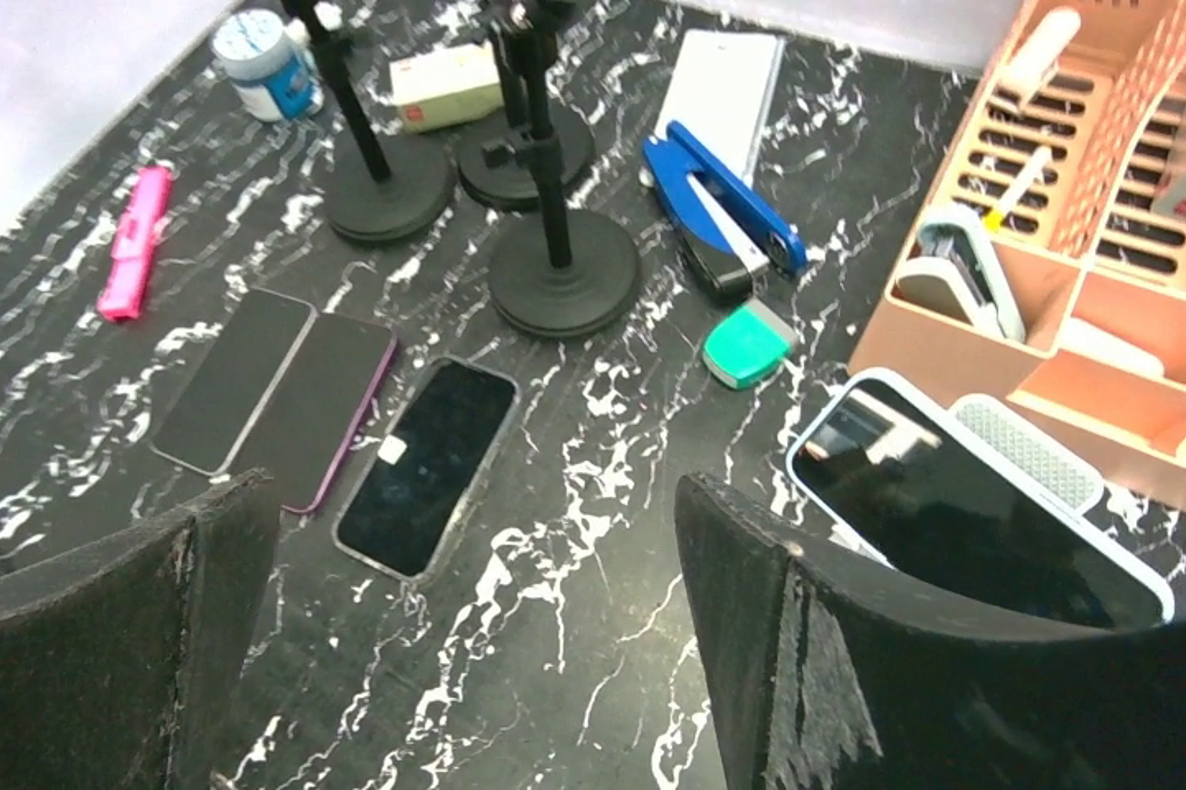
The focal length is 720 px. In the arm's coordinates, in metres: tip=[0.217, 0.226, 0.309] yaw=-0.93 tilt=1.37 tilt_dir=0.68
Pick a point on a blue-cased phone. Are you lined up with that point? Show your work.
Blue-cased phone: pixel (967, 511)
Where the gripper would land if lowered vertically: (592, 671)
Error right in the image ≈ 0.179 m
Error up in the image ≈ 0.048 m
Image right, in the arm's axes = (cos(yaw), sin(yaw)) = (cos(-0.93), sin(-0.93)) = (0.598, -0.802)
Image up, in the arm's axes = (-sin(yaw), cos(yaw)) = (0.802, 0.598)
Move = error right × image right + error up × image up = 0.179 × (0.598, -0.802) + 0.048 × (0.802, 0.598) = (0.146, -0.115) m
Goal = tip + move = (0.217, 0.226) + (0.146, -0.115) = (0.363, 0.111) m
Distance to move = √(0.146² + (-0.115)²) = 0.186 m
Lined up (within 0.02 m)? 0.186 ≥ 0.02, so no
